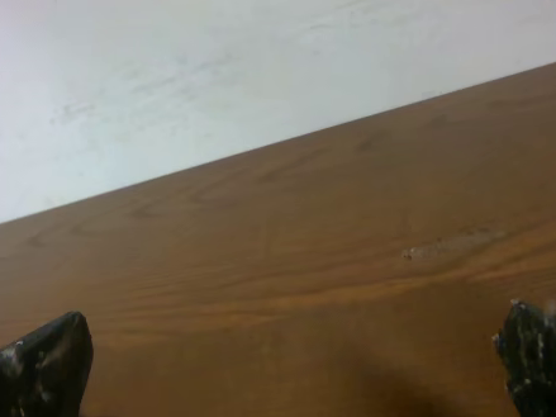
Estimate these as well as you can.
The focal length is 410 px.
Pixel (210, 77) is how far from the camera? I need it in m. About 0.586m.
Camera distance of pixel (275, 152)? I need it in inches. Close to 23.7in.
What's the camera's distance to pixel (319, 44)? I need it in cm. It's 54.9cm away.
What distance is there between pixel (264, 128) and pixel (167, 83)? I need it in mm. They're about 154mm apart.
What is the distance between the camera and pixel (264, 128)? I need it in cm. It's 61.9cm away.
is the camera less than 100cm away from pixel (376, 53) Yes
